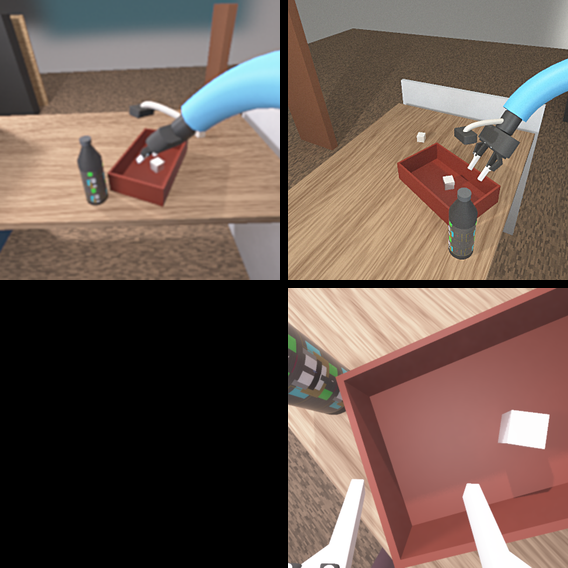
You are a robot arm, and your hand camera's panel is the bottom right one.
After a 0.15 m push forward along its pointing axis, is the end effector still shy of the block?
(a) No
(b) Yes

a

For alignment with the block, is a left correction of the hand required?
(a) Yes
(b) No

b

